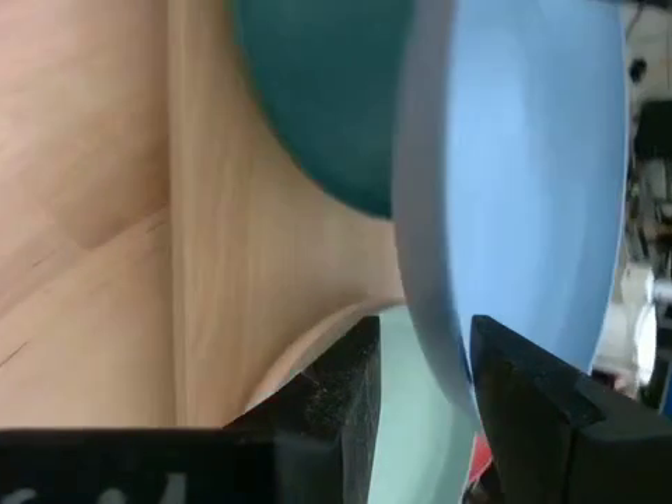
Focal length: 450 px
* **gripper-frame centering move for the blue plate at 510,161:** 4.3 centimeters to the right / 2.4 centimeters up
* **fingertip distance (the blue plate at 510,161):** 11.4 centimeters
